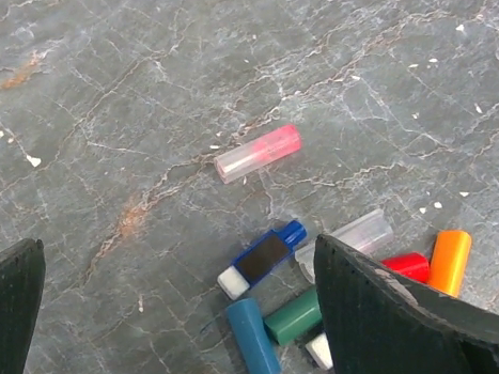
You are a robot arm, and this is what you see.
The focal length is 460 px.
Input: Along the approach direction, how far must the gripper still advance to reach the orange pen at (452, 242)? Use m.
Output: about 0.021 m
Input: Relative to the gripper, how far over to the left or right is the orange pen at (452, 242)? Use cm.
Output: 11.1 cm to the right
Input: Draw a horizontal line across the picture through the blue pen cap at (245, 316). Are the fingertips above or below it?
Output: above
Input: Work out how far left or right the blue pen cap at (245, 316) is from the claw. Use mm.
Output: 25 mm to the right
